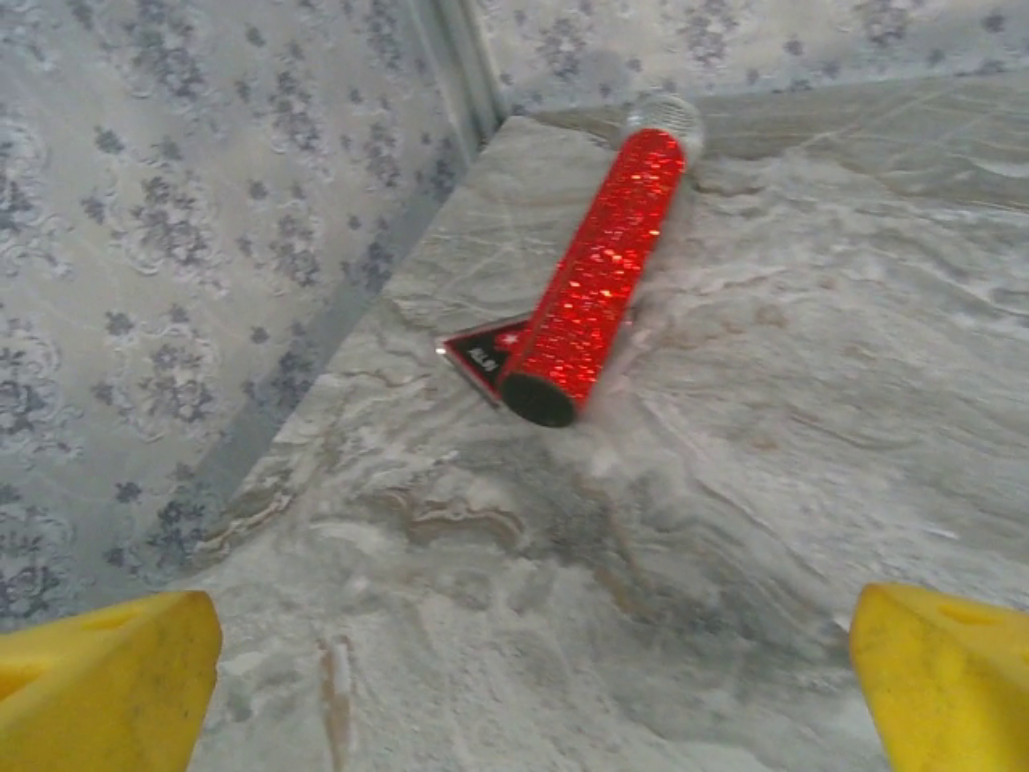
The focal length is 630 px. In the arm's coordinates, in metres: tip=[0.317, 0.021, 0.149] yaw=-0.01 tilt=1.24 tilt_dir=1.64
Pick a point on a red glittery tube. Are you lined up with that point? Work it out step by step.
Red glittery tube: at (555, 362)
Where the gripper would land, going straight down: below the picture
Offset right in the picture ≈ -0.012 m
Offset up in the picture ≈ 0.156 m
Picture right, in the arm's axes = (cos(yaw), sin(yaw)) = (cos(-0.01), sin(-0.01)) = (1.000, -0.010)
Picture up, in the arm's axes = (-sin(yaw), cos(yaw)) = (0.010, 1.000)
Move = offset right × picture right + offset up × picture up = -0.012 × (1.000, -0.010) + 0.156 × (0.010, 1.000) = (-0.010, 0.156) m
Target = tip + move = (0.317, 0.021) + (-0.010, 0.156) = (0.307, 0.177) m
Length of the move = √((-0.010)² + 0.156²) = 0.156 m
Lined up (within 0.02 m)? 0.156 ≥ 0.02, so no
